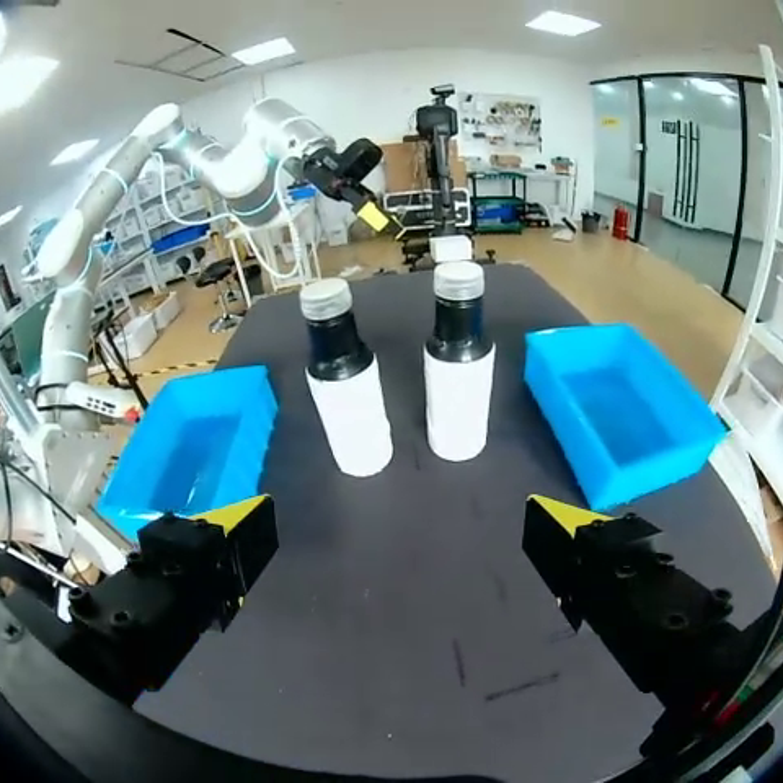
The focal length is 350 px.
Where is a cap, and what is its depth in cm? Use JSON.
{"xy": [457, 278], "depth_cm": 25.0}
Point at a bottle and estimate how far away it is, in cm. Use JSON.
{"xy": [341, 367], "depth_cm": 27.1}
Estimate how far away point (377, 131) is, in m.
3.465
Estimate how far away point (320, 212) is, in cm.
377.0
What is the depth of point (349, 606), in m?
0.239
